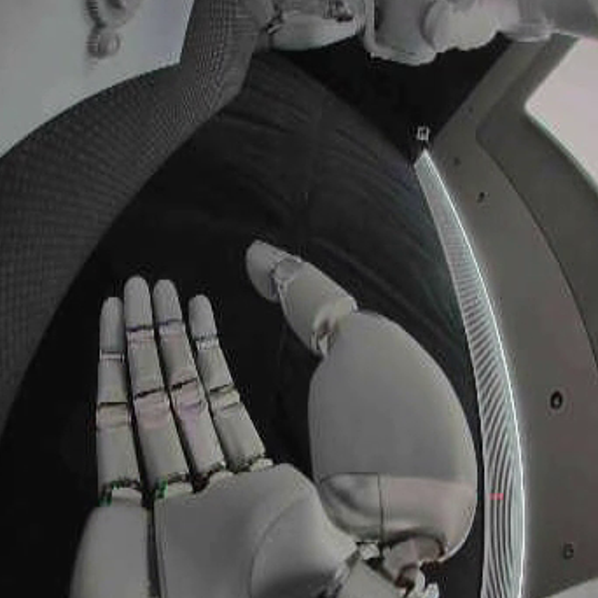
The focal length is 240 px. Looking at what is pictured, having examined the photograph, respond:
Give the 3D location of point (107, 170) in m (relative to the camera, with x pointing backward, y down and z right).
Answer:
(-0.199, -0.125, -0.211)

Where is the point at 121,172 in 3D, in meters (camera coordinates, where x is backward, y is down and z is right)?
(-0.230, -0.135, -0.216)

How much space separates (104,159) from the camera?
7.26 inches

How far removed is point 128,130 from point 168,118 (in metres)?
0.107

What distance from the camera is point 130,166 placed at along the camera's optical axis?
246 mm

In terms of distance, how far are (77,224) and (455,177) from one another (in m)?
2.589

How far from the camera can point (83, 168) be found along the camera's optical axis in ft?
0.510

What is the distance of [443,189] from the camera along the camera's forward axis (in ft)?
6.516

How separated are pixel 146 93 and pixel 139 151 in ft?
0.224

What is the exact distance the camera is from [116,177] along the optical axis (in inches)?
8.75

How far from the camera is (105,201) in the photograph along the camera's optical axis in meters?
0.219

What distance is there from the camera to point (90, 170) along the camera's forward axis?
168 millimetres

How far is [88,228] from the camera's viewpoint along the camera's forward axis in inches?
7.86

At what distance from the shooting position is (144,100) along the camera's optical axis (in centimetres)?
21.0

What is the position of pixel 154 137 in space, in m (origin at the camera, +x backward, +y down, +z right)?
(-0.277, -0.197, -0.203)
